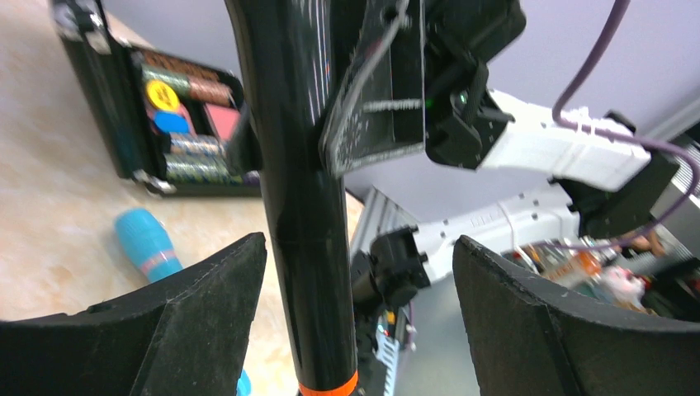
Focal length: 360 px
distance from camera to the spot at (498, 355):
0.100 m
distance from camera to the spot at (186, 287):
0.088 m
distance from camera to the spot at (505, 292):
0.095 m
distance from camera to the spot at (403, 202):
0.820 m
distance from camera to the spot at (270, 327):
0.447 m
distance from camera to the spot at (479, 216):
0.460 m
